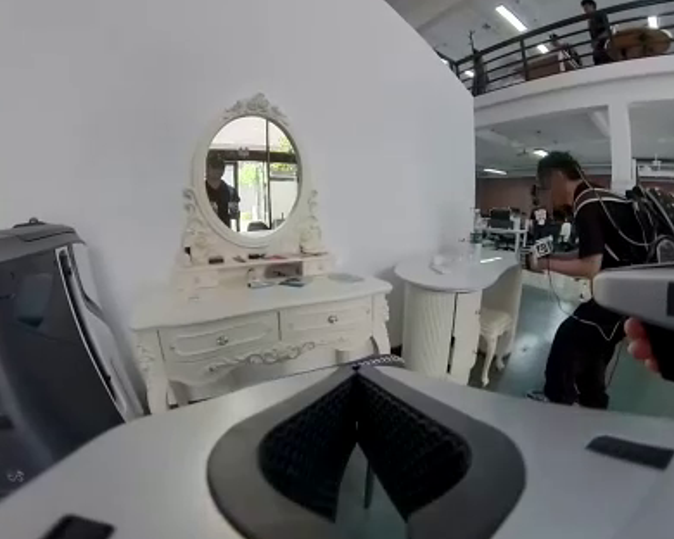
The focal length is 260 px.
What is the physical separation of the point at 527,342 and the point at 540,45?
436.5cm

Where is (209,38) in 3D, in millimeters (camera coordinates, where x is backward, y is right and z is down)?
(-863, -600, -1028)

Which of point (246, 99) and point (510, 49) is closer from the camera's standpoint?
point (246, 99)

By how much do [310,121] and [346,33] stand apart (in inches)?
25.15

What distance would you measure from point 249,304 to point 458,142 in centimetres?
188.1

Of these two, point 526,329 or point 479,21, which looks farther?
point 479,21

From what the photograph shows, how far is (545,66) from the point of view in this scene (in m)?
2.449

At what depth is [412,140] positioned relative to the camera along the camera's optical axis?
5.007 ft

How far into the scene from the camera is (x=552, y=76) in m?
2.296

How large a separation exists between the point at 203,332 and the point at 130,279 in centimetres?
51.2

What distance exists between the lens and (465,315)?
3.897 feet

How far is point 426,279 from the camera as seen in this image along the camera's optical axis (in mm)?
1222

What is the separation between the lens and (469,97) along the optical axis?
5.748ft

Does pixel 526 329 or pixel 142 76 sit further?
pixel 526 329

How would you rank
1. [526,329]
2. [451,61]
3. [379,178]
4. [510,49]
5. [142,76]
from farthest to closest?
[451,61] > [510,49] > [526,329] > [379,178] > [142,76]

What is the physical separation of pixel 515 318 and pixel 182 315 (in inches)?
76.15

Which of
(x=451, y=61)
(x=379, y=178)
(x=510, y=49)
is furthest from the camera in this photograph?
(x=451, y=61)

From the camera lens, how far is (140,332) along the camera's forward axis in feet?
2.355

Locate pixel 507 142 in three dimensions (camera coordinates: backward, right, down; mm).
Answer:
(-4305, 3468, -2552)

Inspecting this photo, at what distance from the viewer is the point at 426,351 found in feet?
4.211

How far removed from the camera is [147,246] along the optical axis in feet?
3.232

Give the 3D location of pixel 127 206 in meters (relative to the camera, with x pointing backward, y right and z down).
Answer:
(-0.908, -0.876, -0.242)

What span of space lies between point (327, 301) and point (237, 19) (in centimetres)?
137.7
